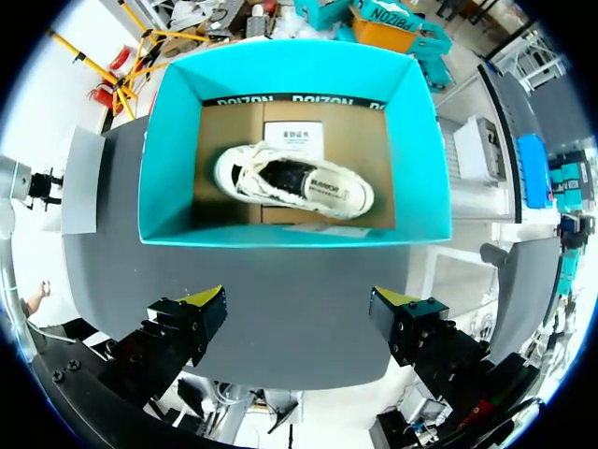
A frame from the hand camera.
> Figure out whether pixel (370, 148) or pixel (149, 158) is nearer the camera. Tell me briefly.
Looks like pixel (149, 158).
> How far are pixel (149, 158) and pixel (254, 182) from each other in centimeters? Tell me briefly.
Looks like 15.9 centimeters.
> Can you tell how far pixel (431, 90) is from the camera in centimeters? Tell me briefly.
About 97.4 centimeters from the camera.
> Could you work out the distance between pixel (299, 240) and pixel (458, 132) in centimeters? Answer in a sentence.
The distance is about 142.6 centimeters.
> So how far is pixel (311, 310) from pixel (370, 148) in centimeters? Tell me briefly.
~33.0 centimeters
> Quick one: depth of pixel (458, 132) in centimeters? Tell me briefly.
91.5 centimeters from the camera.
